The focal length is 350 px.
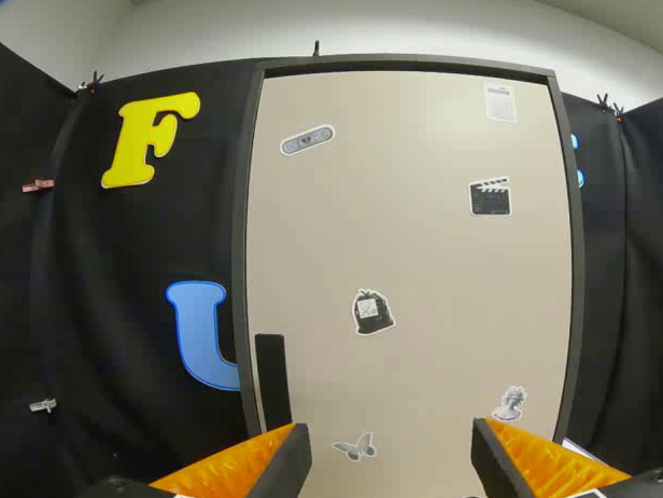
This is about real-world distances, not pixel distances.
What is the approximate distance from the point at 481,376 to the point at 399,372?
0.277 ft

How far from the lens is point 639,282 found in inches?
27.58

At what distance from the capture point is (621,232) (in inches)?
30.25

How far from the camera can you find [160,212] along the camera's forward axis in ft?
2.632

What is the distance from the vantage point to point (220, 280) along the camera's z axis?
2.591ft

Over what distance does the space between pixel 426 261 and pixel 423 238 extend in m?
0.025

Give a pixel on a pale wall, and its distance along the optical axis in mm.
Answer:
(383, 14), 892 mm

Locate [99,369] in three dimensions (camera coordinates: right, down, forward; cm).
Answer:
(-64.1, 33.9, 74.4)

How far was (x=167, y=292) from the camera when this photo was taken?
78.5 cm

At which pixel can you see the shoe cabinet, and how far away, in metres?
(410,305), 0.323 metres

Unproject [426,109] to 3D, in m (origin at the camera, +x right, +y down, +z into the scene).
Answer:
(0.093, -0.171, 0.336)

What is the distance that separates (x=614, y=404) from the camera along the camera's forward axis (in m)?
0.679

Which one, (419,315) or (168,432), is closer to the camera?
(419,315)

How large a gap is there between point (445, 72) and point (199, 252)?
671mm

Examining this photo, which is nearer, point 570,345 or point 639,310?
point 570,345

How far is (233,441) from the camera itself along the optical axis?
2.437 ft

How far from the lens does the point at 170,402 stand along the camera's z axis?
29.62 inches

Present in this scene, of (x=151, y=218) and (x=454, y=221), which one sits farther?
(x=151, y=218)

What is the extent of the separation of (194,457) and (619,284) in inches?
51.82

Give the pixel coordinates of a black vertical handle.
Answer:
[272, 378]
